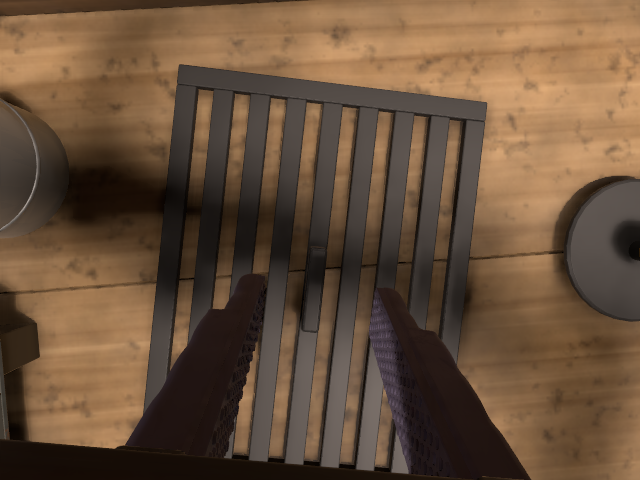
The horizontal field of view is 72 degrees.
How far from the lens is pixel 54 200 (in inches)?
10.16

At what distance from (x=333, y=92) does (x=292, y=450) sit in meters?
0.219

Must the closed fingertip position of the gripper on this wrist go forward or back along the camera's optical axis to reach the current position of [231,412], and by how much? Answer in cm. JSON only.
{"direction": "back", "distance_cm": 8.2}

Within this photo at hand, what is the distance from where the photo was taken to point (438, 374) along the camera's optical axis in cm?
12.9

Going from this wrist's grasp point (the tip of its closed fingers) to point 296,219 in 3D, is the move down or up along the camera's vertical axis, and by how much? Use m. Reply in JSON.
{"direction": "up", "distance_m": 0.043}

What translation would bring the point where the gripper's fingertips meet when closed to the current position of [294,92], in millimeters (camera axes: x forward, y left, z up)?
(58, 14, 119)

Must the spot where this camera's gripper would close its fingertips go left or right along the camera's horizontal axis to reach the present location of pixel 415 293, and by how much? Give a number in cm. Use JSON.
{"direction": "right", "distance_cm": 6.0}

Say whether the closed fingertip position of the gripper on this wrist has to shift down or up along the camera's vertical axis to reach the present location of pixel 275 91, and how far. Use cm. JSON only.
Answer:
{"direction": "up", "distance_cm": 11.9}

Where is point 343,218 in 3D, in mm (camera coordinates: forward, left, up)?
(275, -15, 13)

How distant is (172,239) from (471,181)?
0.606 ft

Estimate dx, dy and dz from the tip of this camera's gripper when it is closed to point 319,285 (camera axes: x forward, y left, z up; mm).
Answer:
(40, -1, 5)

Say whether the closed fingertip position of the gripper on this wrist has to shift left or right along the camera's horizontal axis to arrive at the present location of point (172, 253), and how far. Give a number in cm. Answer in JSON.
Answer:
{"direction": "left", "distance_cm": 8.7}

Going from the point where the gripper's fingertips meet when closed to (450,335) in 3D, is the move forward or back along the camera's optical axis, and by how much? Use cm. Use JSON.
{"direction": "forward", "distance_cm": 6.6}

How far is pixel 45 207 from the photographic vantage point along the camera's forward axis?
0.253m

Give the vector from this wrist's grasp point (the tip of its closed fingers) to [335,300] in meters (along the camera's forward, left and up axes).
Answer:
(0.070, -0.011, -0.007)

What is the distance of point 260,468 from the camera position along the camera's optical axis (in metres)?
0.071

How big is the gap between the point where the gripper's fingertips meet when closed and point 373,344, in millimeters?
32

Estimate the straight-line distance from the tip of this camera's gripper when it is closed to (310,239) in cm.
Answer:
6.9

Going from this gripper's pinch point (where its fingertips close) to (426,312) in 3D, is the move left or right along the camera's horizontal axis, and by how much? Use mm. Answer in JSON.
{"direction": "right", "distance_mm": 66}

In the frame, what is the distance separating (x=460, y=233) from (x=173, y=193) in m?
0.175
